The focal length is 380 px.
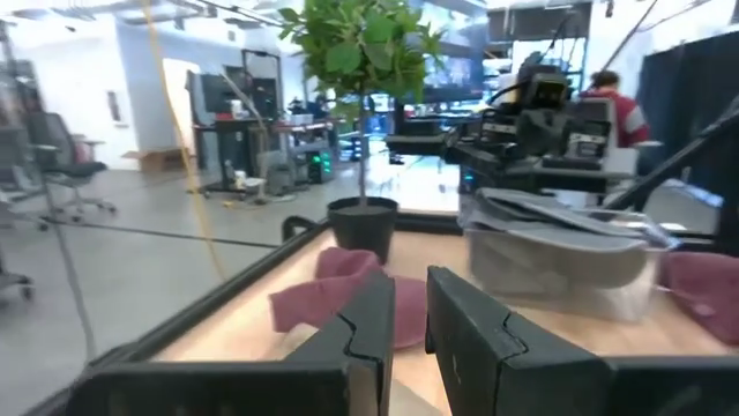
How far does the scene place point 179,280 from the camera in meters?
2.565

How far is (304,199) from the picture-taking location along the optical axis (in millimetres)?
4560

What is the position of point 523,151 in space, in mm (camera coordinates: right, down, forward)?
(220, -87, 542)

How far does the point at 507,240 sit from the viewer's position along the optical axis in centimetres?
46.7

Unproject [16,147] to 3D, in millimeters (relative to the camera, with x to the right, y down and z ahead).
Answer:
(-3382, -615, 3518)

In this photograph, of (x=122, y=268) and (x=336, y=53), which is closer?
(x=336, y=53)

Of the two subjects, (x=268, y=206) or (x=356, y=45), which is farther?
(x=268, y=206)

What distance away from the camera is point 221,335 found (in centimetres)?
45.0

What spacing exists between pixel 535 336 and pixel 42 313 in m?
2.999

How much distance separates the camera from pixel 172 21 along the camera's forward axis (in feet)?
15.325

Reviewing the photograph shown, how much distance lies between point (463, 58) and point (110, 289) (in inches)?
101.72

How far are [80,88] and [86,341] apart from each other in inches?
169.72

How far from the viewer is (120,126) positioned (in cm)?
501.4

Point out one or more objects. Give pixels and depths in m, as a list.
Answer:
- narrow slit (410,329): 0.412 m

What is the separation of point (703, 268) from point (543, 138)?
258mm

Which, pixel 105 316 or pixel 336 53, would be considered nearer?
pixel 336 53

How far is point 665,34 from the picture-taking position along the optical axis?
11.978ft

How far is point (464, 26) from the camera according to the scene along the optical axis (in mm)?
1599
